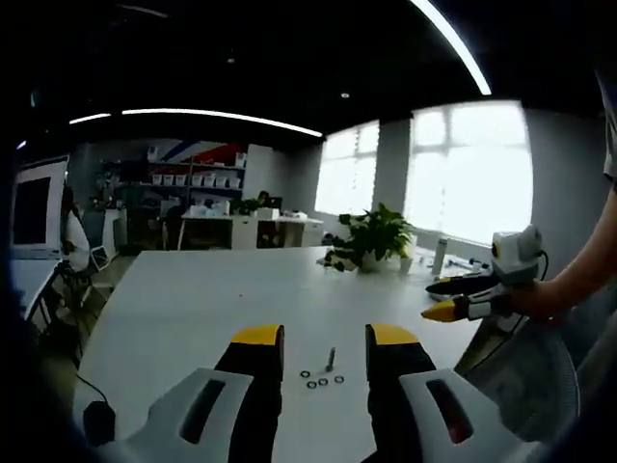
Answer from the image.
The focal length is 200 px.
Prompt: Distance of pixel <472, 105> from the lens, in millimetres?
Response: 1735 millimetres

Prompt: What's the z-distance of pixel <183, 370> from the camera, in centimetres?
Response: 25.6 centimetres

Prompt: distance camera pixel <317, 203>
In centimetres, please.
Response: 469.6 centimetres

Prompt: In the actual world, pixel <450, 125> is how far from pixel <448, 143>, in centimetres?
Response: 27.9 centimetres

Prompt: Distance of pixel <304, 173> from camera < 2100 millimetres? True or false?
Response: false

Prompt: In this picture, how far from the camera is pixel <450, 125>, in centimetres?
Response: 211.2 centimetres

